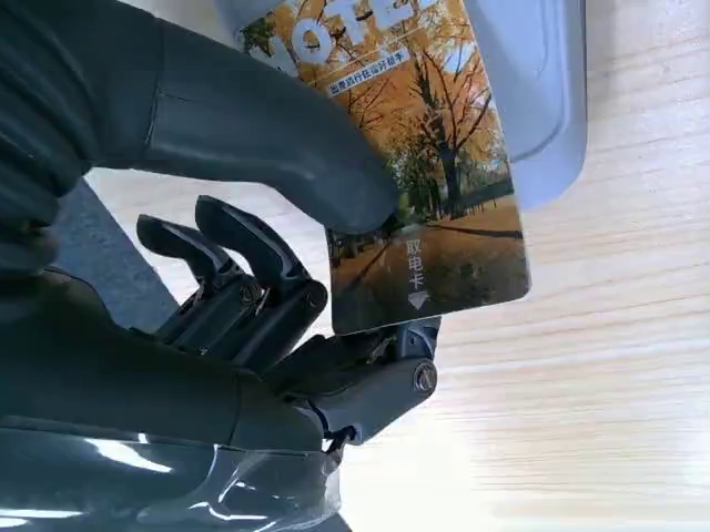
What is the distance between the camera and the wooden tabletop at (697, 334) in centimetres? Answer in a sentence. The wooden tabletop at (697, 334) is at a depth of 16.3 centimetres.
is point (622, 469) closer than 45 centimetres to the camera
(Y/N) Y
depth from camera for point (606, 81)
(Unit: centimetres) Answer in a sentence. Point (606, 81) appears at a camera distance of 12.5 centimetres.
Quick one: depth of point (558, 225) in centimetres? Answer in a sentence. From where the picture was taken, point (558, 225) is about 15.4 centimetres away.
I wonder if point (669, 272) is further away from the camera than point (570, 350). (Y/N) N
